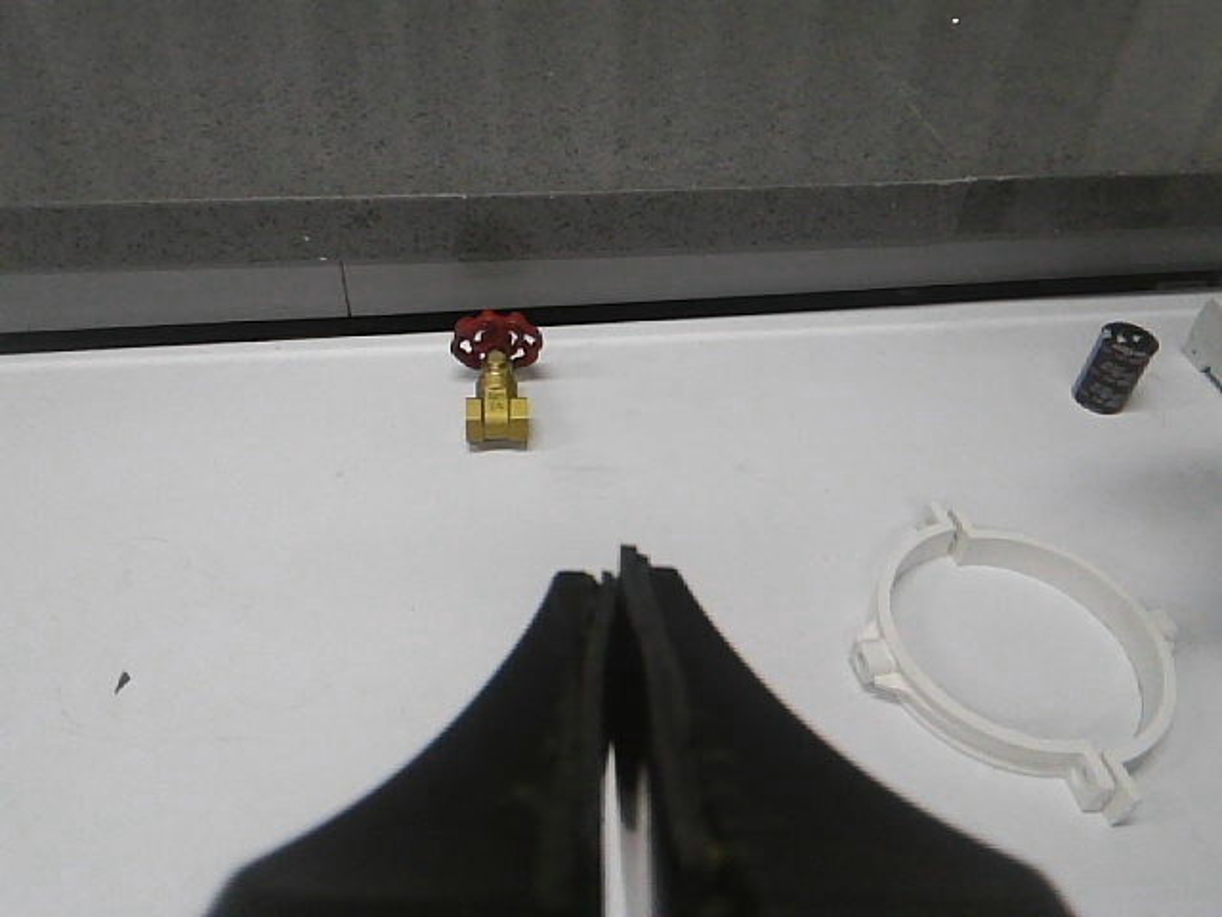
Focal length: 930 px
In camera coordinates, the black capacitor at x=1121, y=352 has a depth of 516 millimetres.
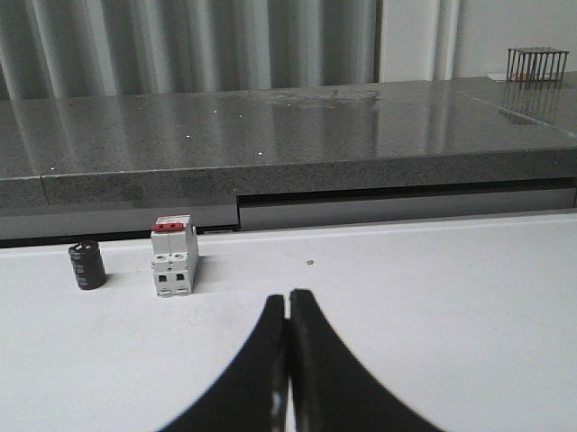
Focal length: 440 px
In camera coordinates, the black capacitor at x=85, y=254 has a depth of 465 millimetres.
